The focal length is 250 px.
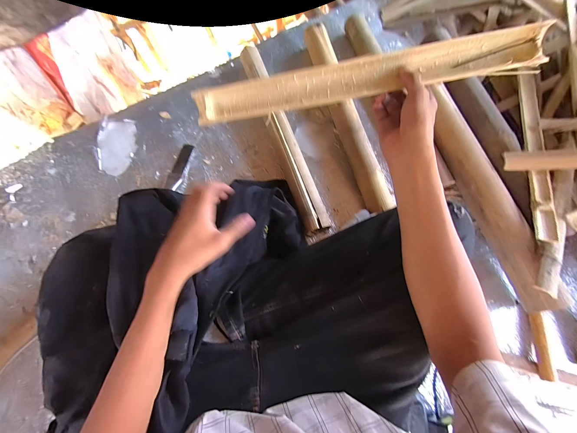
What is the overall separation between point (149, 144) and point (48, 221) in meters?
0.302

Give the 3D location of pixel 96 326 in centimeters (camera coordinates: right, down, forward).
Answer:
(-29.9, 17.2, 38.5)

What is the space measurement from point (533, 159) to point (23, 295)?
3.630 ft

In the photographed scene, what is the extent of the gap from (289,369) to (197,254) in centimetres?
21.7

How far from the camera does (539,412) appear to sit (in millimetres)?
443

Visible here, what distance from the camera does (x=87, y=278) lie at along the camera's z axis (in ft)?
1.396

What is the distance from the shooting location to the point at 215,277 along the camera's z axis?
40.3cm

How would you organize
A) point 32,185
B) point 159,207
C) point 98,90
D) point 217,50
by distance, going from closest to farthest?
point 159,207 → point 32,185 → point 98,90 → point 217,50

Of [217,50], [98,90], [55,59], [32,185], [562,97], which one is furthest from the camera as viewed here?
[217,50]

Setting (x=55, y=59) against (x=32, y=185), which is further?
(x=55, y=59)

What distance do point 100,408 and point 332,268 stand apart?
351mm

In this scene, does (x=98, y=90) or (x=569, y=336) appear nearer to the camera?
(x=569, y=336)

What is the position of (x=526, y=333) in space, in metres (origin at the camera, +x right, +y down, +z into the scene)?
(0.459, 0.226, 0.475)

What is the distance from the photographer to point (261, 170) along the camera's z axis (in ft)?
2.034

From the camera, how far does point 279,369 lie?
36.8 cm

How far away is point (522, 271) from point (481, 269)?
0.081m

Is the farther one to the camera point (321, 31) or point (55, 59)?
point (55, 59)

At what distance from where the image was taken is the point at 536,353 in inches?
18.17

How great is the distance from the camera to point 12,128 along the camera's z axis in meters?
1.232

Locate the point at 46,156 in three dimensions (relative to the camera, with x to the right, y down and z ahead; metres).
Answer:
(-0.640, -0.158, 0.651)

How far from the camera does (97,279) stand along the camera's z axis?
422 mm

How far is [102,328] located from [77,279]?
109mm

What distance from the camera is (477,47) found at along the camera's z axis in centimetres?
36.2
